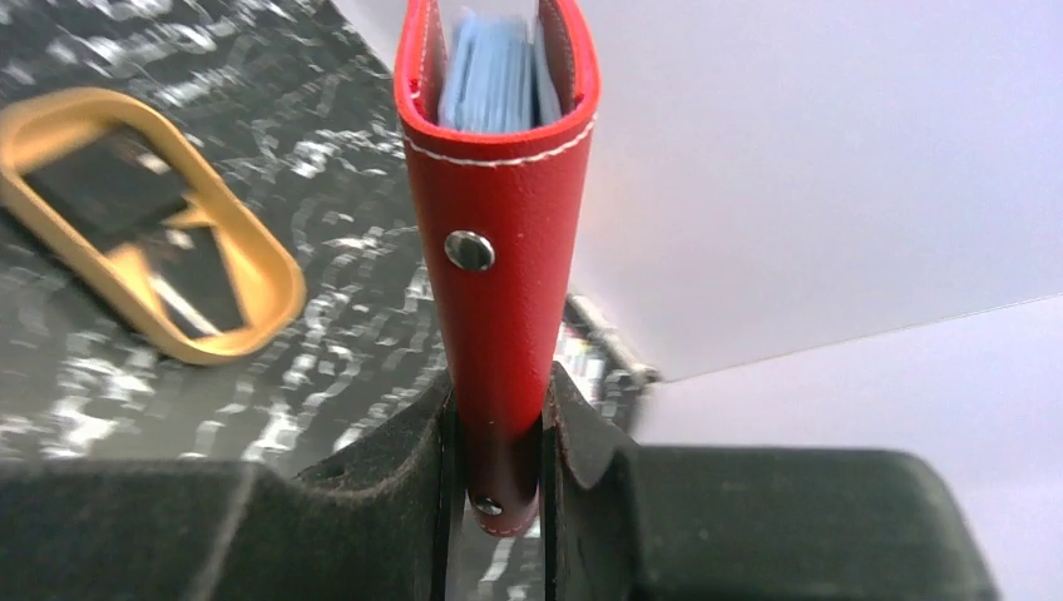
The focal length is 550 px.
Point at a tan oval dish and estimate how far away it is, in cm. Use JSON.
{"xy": [49, 124], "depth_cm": 33.5}
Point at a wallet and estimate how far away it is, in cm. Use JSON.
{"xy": [497, 182], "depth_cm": 6.5}
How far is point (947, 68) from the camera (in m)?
0.489
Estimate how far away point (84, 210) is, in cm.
34.0
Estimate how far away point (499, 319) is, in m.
0.082
